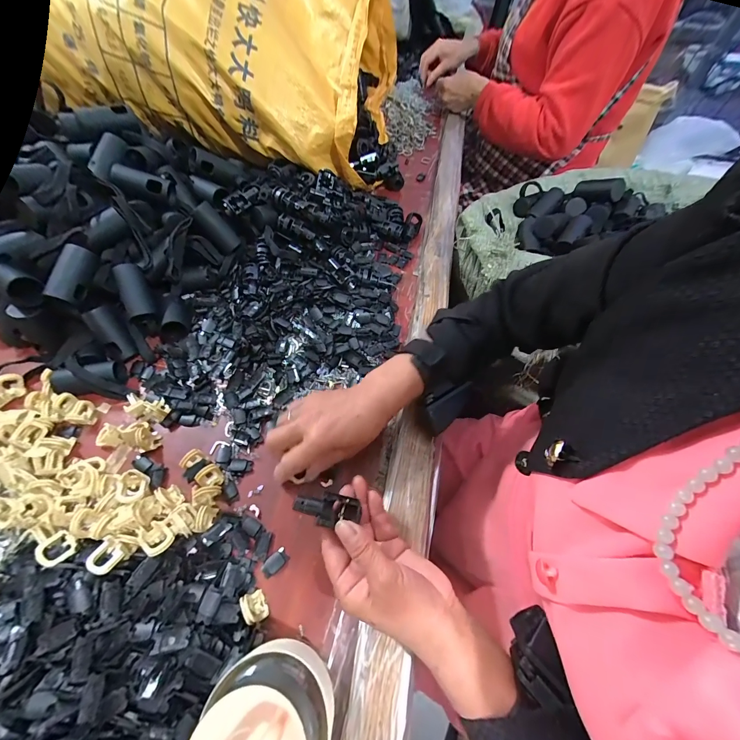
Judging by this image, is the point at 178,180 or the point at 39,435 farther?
the point at 178,180

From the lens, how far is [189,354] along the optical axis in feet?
1.289

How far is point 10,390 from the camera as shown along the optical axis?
0.359m

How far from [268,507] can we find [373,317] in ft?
0.825

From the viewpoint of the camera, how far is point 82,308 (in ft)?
1.194

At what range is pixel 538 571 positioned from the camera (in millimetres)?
193

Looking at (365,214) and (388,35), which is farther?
(388,35)

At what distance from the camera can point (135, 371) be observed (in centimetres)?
38.8

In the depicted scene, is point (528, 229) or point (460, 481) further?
point (528, 229)

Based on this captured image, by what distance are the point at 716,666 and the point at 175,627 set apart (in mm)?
317

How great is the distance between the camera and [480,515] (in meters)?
0.387

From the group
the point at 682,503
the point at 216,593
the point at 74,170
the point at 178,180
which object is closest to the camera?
the point at 682,503

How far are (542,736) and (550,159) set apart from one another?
2.763ft

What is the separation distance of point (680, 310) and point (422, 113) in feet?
2.633

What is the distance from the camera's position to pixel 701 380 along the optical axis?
0.158m

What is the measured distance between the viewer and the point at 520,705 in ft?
0.689

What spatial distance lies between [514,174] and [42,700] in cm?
97.2

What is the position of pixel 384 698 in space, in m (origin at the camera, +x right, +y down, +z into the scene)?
(0.010, 0.242, 0.240)

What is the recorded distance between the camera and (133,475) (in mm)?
307

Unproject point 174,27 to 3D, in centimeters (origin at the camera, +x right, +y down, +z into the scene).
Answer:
(-25.4, -44.5, 42.3)

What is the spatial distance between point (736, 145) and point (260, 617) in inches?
94.54

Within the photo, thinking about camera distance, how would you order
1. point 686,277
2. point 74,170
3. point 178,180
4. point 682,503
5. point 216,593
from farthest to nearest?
point 178,180 > point 74,170 > point 216,593 > point 686,277 > point 682,503

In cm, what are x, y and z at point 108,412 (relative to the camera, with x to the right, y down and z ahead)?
(-29.3, 4.7, 36.5)
